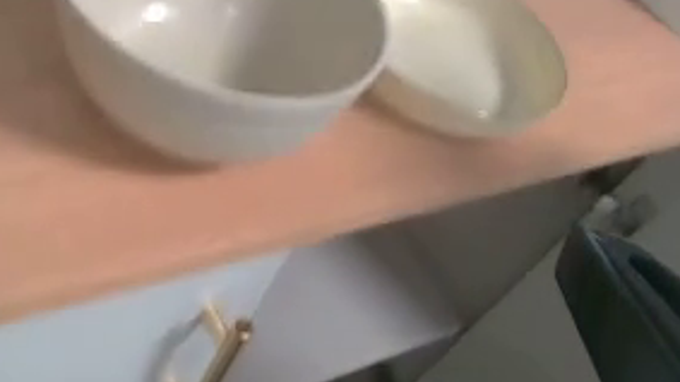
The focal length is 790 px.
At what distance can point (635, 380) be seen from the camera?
0.382 ft

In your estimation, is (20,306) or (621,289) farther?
(20,306)

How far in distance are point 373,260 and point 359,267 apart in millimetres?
25

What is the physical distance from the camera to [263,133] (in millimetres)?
324

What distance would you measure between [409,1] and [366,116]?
130mm

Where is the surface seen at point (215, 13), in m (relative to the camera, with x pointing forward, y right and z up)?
(0.416, -0.066, 0.092)

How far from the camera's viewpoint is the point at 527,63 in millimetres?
529

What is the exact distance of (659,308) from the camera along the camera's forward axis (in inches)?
4.62

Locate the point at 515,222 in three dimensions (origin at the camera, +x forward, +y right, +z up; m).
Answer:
(0.844, 0.176, -0.035)

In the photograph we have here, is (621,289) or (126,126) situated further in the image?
(126,126)

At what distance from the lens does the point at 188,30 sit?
410mm

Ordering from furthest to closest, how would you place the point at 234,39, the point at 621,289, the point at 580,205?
the point at 580,205, the point at 234,39, the point at 621,289

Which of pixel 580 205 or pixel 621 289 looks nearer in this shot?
pixel 621 289

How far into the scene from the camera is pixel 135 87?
309 millimetres

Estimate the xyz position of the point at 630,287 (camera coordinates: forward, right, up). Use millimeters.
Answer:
(123, 43, -15)

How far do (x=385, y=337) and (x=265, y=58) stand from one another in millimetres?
457

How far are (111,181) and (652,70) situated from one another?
16.49 inches

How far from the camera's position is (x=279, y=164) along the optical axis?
37.2cm

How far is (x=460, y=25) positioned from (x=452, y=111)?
0.115 metres

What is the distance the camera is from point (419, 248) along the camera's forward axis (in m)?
0.926

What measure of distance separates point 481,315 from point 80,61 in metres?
0.652

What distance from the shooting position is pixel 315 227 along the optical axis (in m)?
0.352

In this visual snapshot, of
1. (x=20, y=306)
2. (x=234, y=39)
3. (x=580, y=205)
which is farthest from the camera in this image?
(x=580, y=205)
